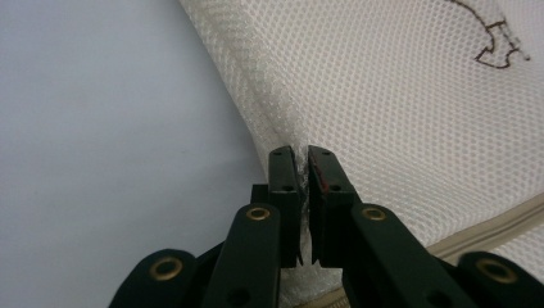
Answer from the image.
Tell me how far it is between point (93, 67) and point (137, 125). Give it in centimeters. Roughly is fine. 4 centimeters
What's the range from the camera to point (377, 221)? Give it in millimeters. 68 millimeters
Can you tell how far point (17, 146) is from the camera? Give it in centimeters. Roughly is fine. 12 centimeters
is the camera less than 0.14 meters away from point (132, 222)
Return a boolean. true
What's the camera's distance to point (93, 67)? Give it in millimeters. 135 millimeters
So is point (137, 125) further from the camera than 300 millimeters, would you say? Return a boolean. false
